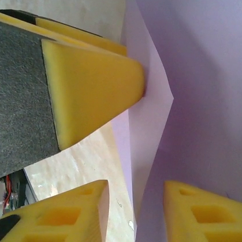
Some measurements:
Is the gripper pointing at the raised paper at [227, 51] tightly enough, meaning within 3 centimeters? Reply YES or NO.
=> NO.
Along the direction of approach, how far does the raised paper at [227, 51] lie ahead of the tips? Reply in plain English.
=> Ignoring sideways offset, the raised paper at [227, 51] is ahead of the fingertips along the gripper's axis by 0.8 inches.
